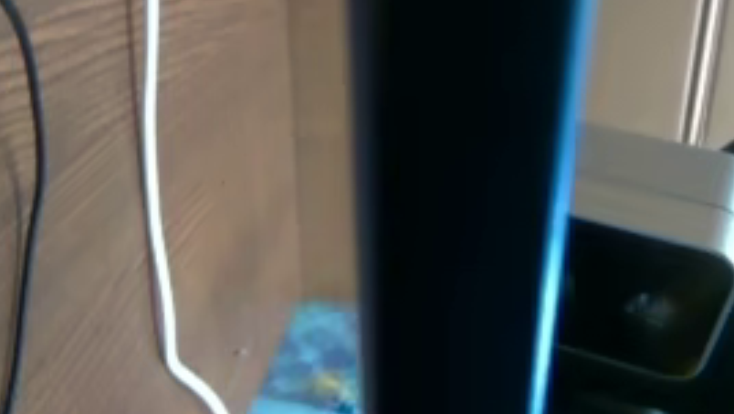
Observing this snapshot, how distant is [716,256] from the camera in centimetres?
14.8

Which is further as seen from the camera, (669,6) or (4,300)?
(669,6)

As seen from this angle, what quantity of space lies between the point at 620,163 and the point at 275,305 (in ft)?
2.694

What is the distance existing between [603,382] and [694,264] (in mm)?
51

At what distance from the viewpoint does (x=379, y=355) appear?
5.2 centimetres

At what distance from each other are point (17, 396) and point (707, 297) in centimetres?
38.1

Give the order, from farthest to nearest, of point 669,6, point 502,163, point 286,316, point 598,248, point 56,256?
point 286,316, point 669,6, point 56,256, point 598,248, point 502,163

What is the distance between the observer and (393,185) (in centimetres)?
4.7

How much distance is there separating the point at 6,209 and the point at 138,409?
0.215 metres

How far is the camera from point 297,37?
983 millimetres

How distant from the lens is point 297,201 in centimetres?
104.6

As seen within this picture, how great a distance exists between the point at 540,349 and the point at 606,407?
0.497ft

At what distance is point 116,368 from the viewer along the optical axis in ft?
1.848

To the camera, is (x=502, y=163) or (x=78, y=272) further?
(x=78, y=272)

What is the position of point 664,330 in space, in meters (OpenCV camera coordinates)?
(0.056, 0.023, 0.165)

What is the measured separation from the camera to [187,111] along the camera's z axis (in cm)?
67.6

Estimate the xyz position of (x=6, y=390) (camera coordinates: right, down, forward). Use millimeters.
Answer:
(-176, 90, 436)

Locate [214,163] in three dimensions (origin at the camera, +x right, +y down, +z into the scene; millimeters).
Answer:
(-124, -35, 745)

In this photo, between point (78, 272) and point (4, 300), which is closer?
point (4, 300)

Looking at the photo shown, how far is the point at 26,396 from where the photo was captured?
454 mm

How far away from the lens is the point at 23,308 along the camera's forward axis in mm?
448

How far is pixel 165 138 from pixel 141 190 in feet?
0.184

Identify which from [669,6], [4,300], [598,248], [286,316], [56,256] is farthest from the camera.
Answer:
[286,316]
